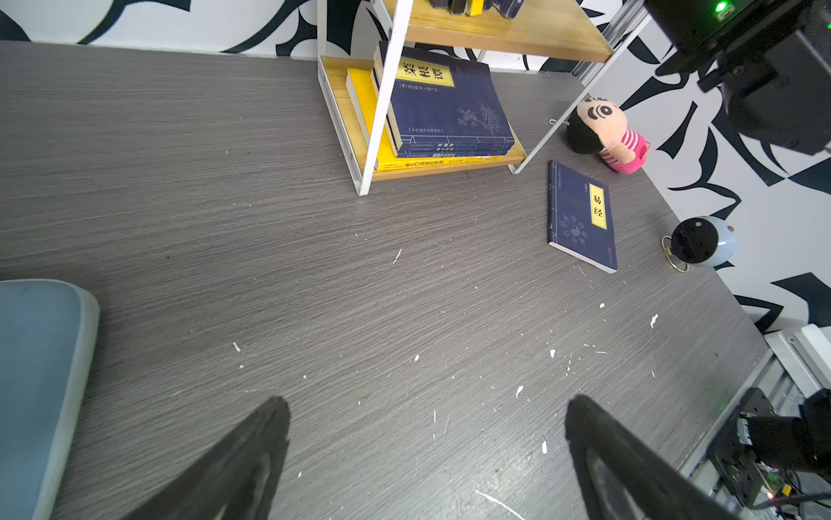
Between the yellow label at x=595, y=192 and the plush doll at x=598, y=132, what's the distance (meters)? 0.106 m
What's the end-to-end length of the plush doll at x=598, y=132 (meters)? 0.175 m
